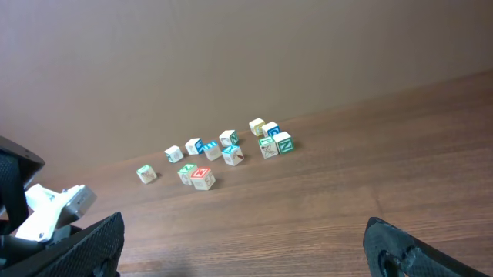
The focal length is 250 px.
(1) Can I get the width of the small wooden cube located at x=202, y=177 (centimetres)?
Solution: About 3.9cm.
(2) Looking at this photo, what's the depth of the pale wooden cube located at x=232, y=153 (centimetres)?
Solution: About 49.8cm.
